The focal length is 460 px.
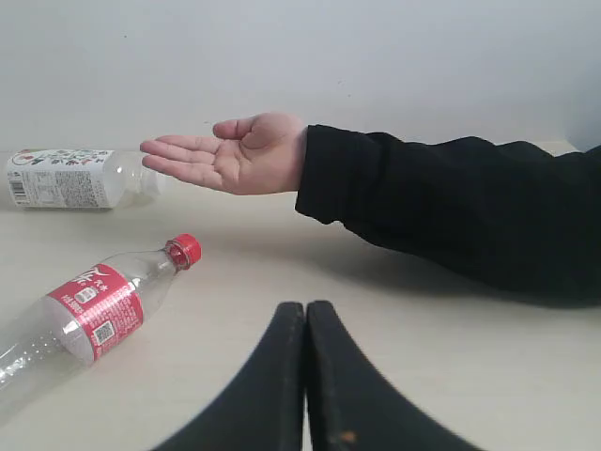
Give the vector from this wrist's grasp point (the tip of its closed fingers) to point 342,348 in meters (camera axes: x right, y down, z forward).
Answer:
(0.007, -0.006, -0.029)

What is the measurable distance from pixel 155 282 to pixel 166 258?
0.036 meters

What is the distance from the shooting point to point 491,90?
658 mm

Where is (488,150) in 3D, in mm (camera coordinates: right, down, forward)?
(150, -45, 369)

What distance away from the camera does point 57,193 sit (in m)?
0.543

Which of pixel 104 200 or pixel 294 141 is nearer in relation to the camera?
pixel 294 141

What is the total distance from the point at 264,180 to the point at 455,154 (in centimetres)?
15.7

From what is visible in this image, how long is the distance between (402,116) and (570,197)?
36.0cm

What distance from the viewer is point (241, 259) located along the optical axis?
476mm

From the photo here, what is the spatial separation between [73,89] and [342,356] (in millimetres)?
686

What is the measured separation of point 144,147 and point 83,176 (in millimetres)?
150

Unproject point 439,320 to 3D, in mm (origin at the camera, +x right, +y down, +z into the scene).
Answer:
(119, 96, 394)

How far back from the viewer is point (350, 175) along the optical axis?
1.206ft

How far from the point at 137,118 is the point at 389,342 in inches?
19.65

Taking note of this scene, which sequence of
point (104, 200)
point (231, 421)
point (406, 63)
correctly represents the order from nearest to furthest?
point (231, 421)
point (104, 200)
point (406, 63)

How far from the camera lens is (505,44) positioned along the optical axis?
62.1 centimetres

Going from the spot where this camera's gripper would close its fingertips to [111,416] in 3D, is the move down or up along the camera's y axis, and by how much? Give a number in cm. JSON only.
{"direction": "down", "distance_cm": 11.3}

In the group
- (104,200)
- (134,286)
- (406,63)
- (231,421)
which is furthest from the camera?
(406,63)

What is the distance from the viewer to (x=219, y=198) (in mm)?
584

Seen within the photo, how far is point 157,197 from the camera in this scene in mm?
585

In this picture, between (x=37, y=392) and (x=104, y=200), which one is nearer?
(x=37, y=392)

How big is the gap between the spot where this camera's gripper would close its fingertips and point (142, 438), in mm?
253

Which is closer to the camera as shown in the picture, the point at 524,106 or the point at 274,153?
the point at 274,153

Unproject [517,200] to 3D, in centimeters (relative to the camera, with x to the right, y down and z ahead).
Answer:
(16.4, -0.5, 35.0)

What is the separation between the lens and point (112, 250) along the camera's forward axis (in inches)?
19.36

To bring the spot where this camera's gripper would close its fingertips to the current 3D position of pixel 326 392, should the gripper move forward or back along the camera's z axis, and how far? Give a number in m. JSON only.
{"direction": "back", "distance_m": 0.043}

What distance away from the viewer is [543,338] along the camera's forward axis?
0.374 meters
